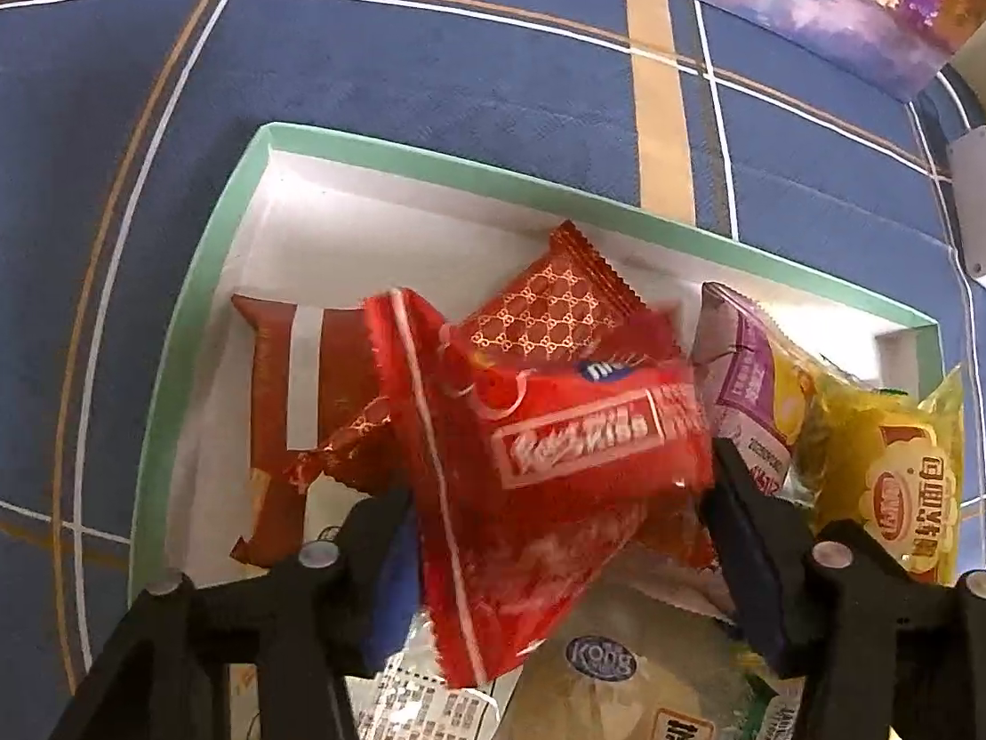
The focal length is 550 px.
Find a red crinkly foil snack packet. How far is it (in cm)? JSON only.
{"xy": [535, 468], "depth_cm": 8.6}
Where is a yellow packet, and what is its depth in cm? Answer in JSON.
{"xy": [881, 455], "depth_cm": 14.3}
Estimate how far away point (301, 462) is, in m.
0.115
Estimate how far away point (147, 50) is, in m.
0.158
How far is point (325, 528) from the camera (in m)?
0.098
